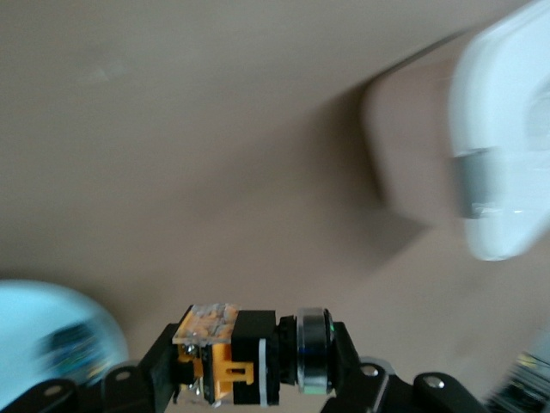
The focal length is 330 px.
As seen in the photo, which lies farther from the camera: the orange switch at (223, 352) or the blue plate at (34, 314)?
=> The blue plate.
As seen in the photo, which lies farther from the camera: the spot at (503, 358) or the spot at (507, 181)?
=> The spot at (503, 358).
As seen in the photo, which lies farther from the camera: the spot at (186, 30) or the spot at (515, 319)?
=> The spot at (515, 319).
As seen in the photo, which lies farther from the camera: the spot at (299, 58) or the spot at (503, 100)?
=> The spot at (299, 58).
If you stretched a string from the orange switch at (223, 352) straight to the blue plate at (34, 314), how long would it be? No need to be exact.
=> Approx. 232mm.
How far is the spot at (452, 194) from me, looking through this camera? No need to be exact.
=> Approx. 304mm.
